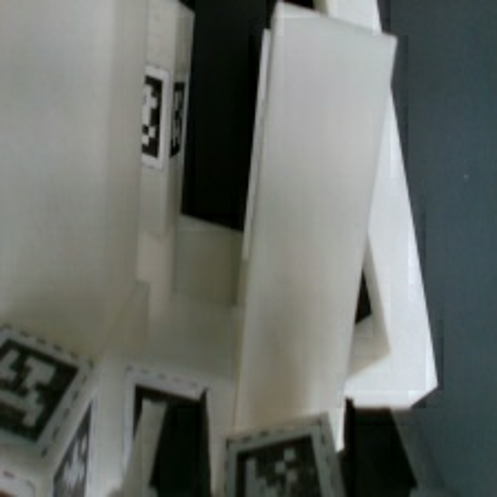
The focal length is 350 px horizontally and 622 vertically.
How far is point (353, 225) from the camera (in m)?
0.090
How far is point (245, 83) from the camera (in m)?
0.183
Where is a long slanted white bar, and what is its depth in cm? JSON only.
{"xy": [322, 127], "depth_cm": 8.7}
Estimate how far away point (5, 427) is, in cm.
7.5
